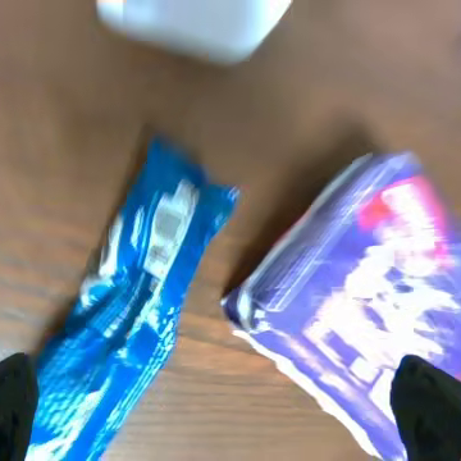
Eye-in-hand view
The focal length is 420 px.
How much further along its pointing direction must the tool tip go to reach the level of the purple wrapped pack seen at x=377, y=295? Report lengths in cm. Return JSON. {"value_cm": 10.9}
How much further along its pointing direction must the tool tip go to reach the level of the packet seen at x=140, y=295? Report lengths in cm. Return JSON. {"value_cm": 9.5}
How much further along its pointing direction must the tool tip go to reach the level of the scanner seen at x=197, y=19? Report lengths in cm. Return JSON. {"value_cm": 16.1}
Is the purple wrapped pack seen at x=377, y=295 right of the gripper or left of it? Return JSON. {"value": "right"}
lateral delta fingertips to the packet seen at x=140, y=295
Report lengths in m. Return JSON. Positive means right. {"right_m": -0.034}
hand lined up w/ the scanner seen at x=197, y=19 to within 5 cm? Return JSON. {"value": false}
